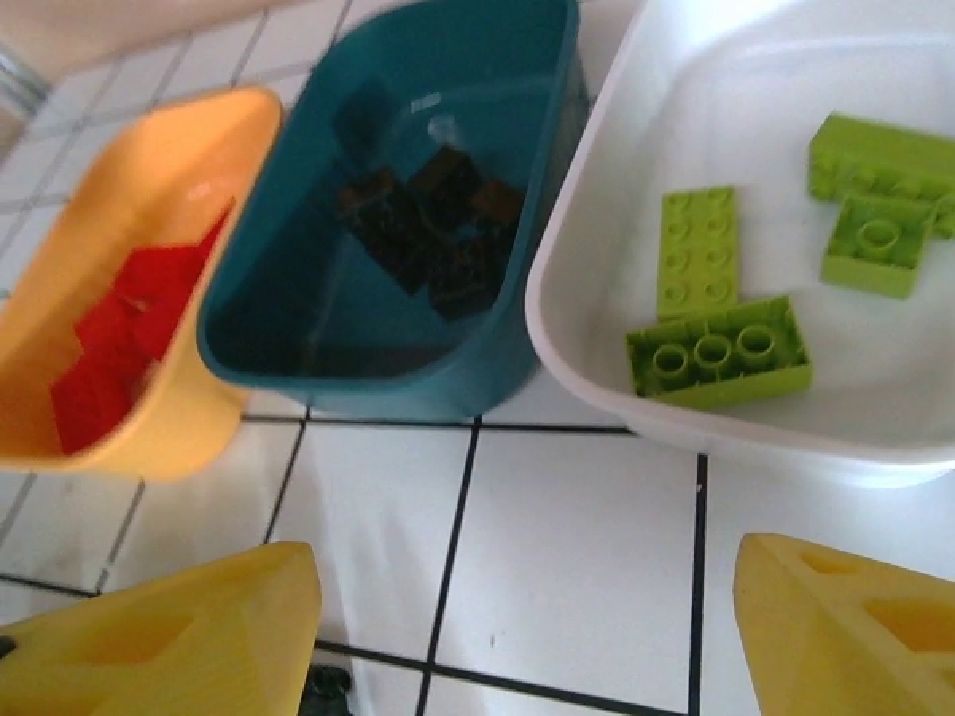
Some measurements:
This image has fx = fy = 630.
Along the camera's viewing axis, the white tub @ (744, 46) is 31.9 centimetres out.
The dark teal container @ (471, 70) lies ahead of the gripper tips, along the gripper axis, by 34.9 centimetres.
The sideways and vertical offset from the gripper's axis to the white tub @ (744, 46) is 11.7 centimetres right and 6.5 centimetres up.
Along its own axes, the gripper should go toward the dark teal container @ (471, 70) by 2.6 centimetres left and 4.9 centimetres up.
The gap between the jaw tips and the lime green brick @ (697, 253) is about 19.8 centimetres.
